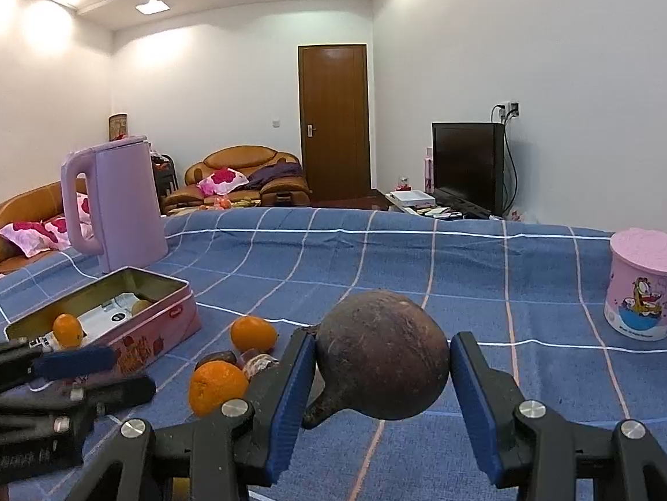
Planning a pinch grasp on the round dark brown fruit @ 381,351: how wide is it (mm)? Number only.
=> 43
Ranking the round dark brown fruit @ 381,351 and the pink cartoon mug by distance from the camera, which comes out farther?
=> pink cartoon mug
